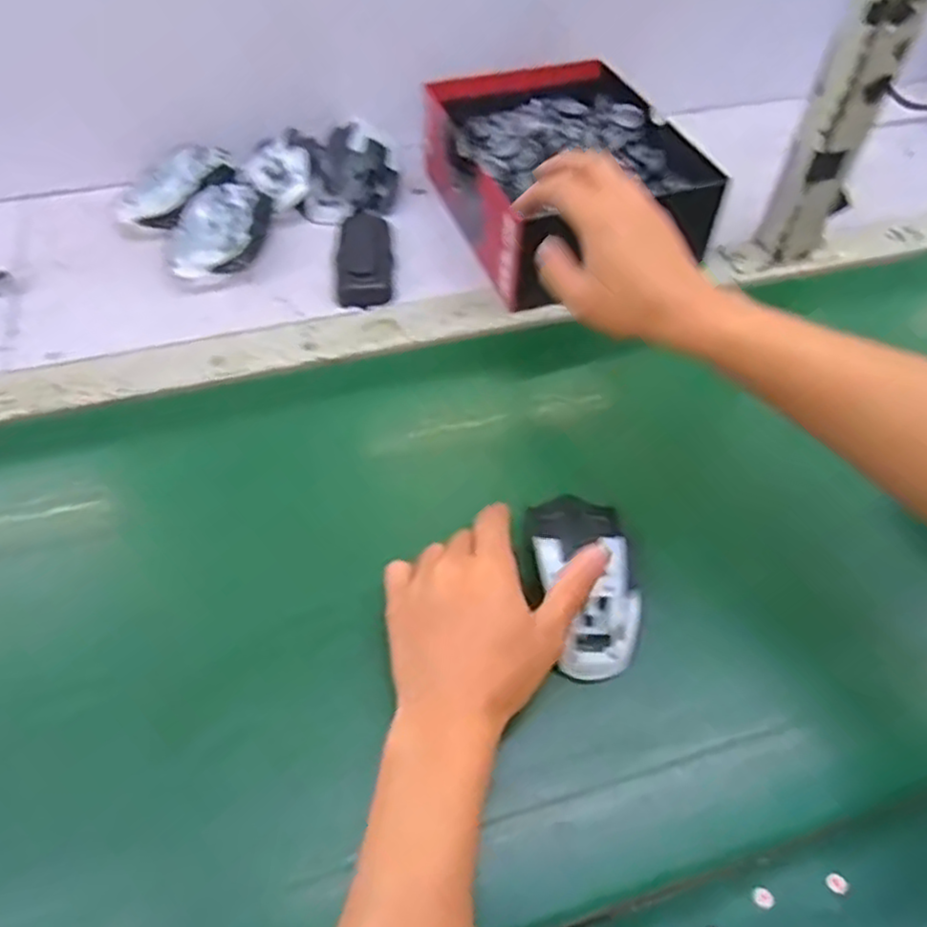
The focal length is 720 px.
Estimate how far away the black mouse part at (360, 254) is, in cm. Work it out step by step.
Edge pixels: (364, 211), (364, 309)
Real span ≈ 8.5 cm
Span in the image = 309 - 211 = 98 px
Depth = focal length × real span / span in the image = 720 × 8.5 / 98 = 62.4 cm
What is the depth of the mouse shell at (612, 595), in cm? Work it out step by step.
Edge pixels: (565, 495), (611, 679)
Real span ≈ 11.3 cm
Span in the image = √((611 - 565)² + (679 - 495)²) = 190 px
Depth = focal length × real span / span in the image = 720 × 11.3 / 190 = 42.8 cm
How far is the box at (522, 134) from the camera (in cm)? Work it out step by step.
Edge pixels: (430, 180), (729, 180)
Real span ≈ 27.2 cm
Span in the image = 729 - 430 = 299 px
Depth = focal length × real span / span in the image = 720 × 27.2 / 299 = 65.5 cm
